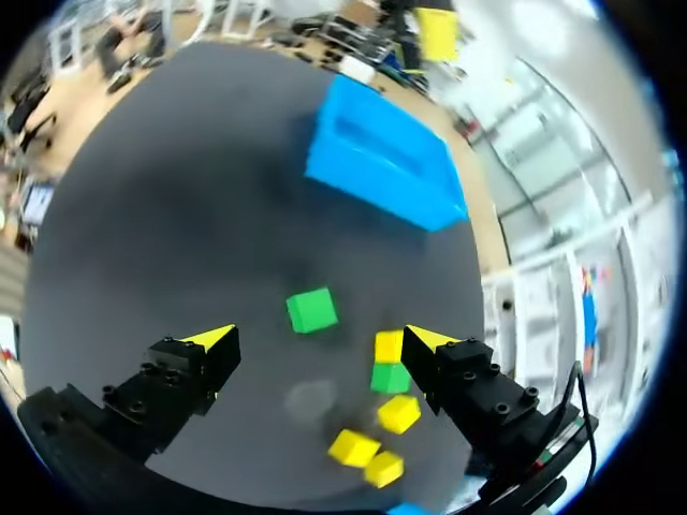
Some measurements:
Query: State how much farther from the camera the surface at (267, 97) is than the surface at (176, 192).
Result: The range offset of the surface at (267, 97) beyond the surface at (176, 192) is 3.6 inches.
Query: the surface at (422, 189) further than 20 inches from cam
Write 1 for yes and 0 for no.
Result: 0
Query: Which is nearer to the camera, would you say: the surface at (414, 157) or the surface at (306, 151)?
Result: Of the surface at (306, 151) and the surface at (414, 157), the one nearer the lens is the surface at (306, 151).
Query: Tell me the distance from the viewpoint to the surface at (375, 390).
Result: Relative to the camera, the surface at (375, 390) sits at a depth of 7.7 inches.
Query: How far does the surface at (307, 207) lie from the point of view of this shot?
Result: The photo places the surface at (307, 207) at a depth of 9.1 inches.
